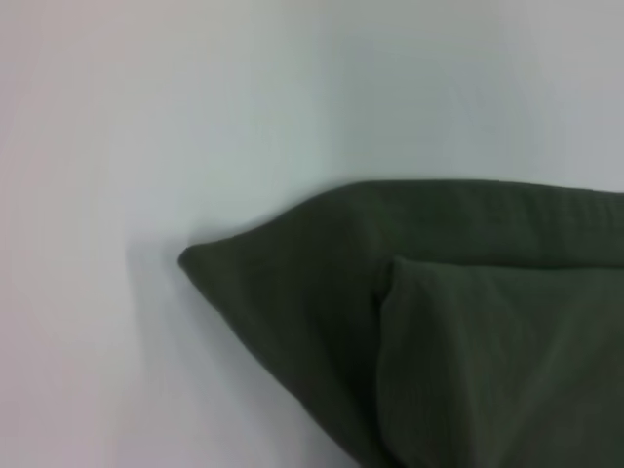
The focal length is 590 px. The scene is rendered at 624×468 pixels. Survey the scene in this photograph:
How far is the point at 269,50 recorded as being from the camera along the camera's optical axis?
0.27 meters

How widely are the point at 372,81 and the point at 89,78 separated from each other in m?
0.13

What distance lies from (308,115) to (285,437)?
5.37 inches

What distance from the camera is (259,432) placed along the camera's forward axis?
0.22 metres

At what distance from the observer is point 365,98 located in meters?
0.28

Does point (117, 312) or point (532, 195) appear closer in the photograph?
point (117, 312)

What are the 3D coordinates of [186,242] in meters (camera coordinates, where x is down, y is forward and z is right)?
(0.002, 0.230, -0.046)

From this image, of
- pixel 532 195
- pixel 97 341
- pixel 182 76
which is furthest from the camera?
pixel 532 195

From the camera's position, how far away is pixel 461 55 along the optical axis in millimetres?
311

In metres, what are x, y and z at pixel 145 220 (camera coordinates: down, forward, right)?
(-0.006, 0.226, -0.061)

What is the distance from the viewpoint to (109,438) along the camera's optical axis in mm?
204

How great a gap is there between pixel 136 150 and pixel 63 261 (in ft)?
0.17

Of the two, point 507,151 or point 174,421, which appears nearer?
point 174,421

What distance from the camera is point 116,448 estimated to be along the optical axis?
204mm

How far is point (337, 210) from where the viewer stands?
0.825 feet

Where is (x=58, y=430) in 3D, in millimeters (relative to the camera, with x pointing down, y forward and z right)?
(64, 199, -82)

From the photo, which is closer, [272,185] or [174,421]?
[174,421]

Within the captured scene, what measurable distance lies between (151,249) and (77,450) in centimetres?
7.3

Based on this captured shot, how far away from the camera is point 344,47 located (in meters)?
0.28

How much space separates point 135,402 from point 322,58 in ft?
0.55

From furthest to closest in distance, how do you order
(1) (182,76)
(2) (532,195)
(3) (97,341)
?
1. (2) (532,195)
2. (1) (182,76)
3. (3) (97,341)

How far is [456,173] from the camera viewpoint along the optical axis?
0.956 ft

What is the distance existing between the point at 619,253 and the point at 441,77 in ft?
0.42
